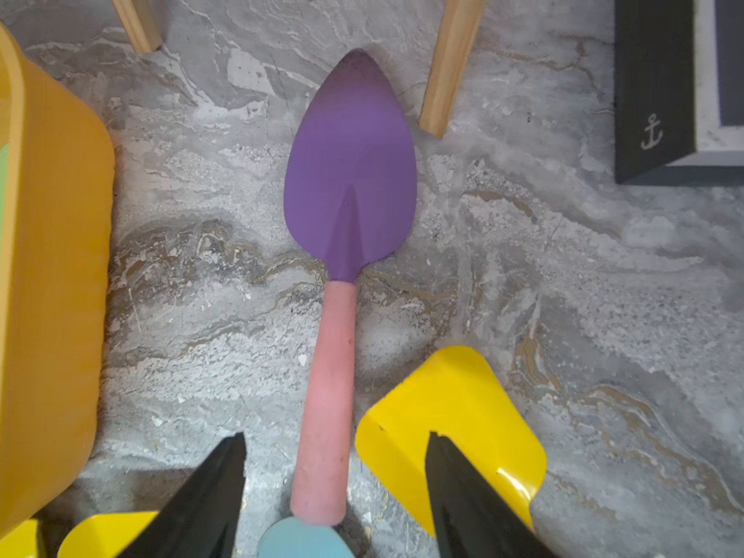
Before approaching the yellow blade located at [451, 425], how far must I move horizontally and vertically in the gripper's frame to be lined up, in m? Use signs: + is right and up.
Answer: (0.055, -0.043)
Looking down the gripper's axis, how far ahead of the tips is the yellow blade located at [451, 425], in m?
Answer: 0.045
